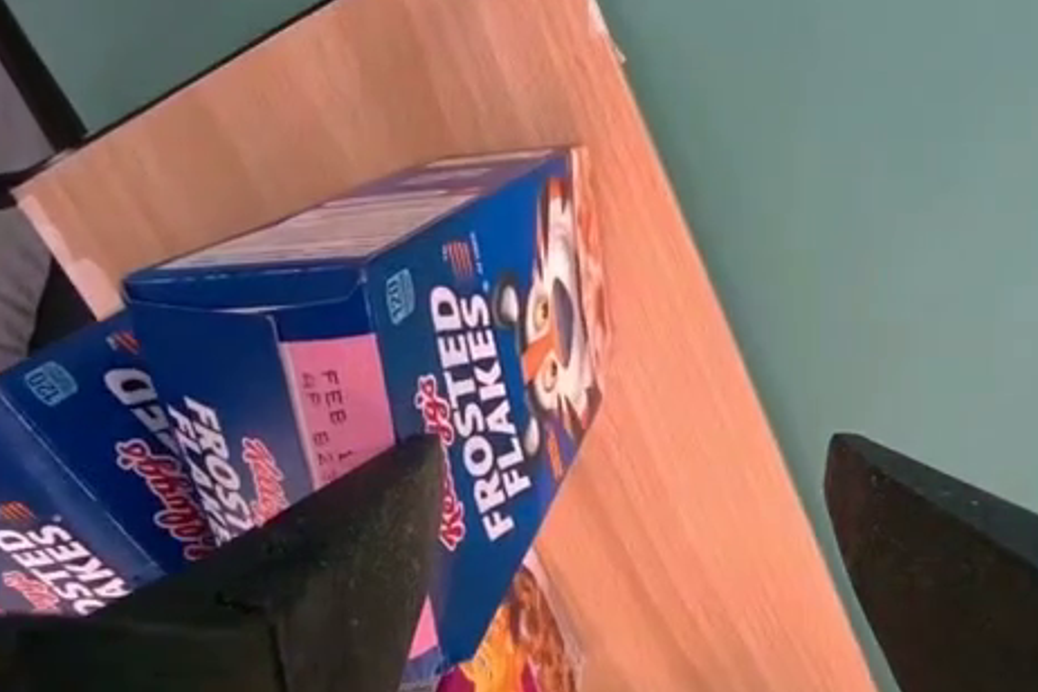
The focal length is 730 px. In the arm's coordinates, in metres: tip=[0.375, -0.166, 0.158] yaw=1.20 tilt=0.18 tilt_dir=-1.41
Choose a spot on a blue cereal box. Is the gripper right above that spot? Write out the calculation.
Blue cereal box: at (432, 374)
Going straight down, the gripper lands at: (668, 242)
Gap right in the image ≈ -0.034 m
Gap up in the image ≈ 0.009 m, after correcting for the viewing angle (in raw pixels, the point is below the landing spot)
Image right, in the arm's axes = (cos(yaw), sin(yaw)) = (cos(1.20), sin(1.20)) = (0.362, 0.932)
Image up, in the arm's axes = (-sin(yaw), cos(yaw)) = (-0.932, 0.362)
Move = gap right × image right + gap up × image up = -0.034 × (0.362, 0.932) + 0.009 × (-0.932, 0.362) = (-0.021, -0.028) m
Target = tip + move = (0.375, -0.166) + (-0.021, -0.028) = (0.354, -0.194) m
Distance to move = √((-0.021)² + (-0.028)²) = 0.035 m
Lined up (within 0.02 m)? 0.035 ≥ 0.02, so no
